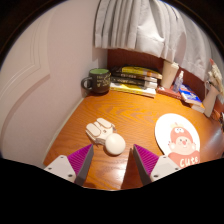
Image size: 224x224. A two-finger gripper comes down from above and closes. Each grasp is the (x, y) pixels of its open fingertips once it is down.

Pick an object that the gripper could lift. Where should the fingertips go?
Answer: [[93, 149], [121, 131]]

